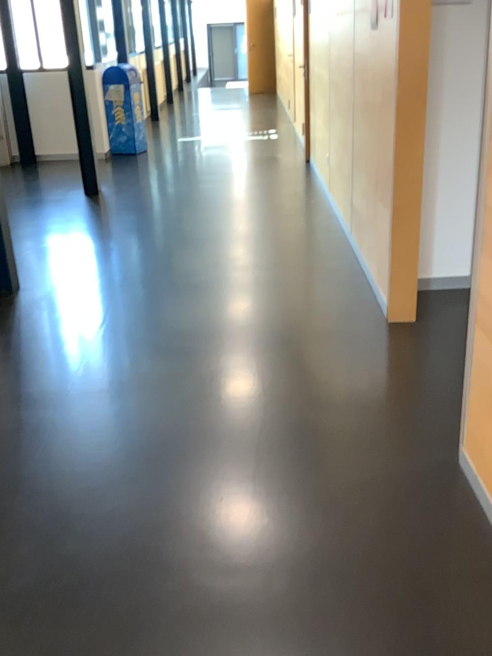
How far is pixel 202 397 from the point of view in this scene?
3.53 m

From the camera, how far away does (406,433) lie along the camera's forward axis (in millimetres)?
3152

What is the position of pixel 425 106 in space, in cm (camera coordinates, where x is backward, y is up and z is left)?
(-434, 120, -97)

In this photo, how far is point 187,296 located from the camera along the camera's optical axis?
4858 millimetres

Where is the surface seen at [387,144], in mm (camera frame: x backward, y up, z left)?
(-4002, 919, -712)

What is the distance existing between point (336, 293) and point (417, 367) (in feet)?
3.83

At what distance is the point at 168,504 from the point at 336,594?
74 centimetres

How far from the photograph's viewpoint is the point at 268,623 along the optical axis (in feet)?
7.06

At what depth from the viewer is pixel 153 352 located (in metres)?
4.04

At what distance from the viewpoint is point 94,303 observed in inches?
188

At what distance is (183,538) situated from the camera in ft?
8.37

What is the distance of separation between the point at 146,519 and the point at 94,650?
0.61 metres

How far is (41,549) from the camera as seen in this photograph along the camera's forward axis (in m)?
2.53

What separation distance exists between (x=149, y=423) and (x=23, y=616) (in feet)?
3.89

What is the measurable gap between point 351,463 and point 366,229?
232 centimetres

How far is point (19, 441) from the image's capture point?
126 inches

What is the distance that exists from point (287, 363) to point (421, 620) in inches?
72.9

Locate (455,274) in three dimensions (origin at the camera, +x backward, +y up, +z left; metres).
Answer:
(-4.75, 0.32, -1.26)
